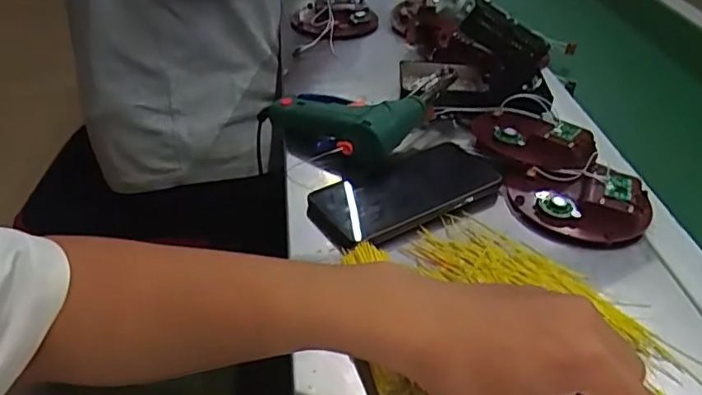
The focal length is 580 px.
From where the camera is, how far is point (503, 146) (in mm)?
549

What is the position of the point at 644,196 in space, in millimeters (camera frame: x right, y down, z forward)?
(256, -1, 507)

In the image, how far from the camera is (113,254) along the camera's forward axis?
0.348m

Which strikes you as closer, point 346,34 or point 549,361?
point 549,361

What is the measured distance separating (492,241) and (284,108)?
10.30 inches

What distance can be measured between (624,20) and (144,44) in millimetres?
952

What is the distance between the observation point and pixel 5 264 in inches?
11.23

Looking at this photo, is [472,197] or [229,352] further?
[472,197]

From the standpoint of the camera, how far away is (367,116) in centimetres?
53.2

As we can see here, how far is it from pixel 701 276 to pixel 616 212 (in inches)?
3.10

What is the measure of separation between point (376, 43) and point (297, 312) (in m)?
0.589

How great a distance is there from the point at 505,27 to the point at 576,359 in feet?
1.388

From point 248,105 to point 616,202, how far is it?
491mm

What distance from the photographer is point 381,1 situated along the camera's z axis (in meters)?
1.032

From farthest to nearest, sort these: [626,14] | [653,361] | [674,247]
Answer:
[626,14] > [674,247] > [653,361]

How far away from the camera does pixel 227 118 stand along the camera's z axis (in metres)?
0.791

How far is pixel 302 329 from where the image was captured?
312mm

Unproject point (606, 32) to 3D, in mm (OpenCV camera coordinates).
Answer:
(545, -352, 1238)

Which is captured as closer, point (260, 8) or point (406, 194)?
point (406, 194)

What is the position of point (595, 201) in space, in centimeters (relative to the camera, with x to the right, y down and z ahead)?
(20.8, 0.3, 49.3)

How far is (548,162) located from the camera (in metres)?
0.534

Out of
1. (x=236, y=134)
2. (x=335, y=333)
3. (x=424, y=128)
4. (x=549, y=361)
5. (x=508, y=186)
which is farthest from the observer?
(x=236, y=134)

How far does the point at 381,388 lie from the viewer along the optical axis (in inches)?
13.53
